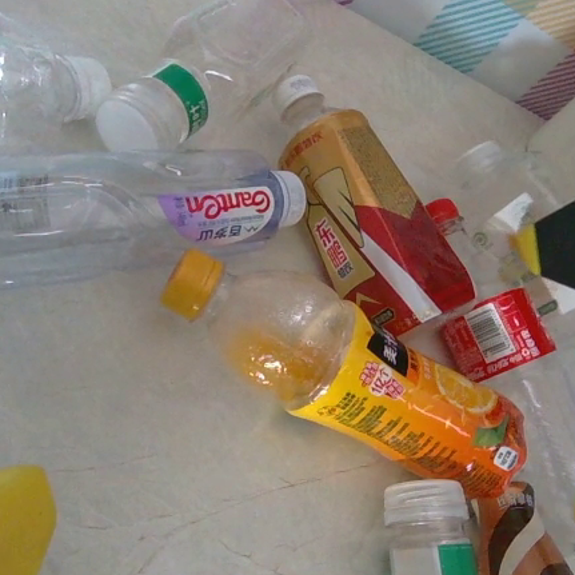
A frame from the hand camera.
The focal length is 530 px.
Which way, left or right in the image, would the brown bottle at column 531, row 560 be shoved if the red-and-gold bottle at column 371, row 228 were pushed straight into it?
right
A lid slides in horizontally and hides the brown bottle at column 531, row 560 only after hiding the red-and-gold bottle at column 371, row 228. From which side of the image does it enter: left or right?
left
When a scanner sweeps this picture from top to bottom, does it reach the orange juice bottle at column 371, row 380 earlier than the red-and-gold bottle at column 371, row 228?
no
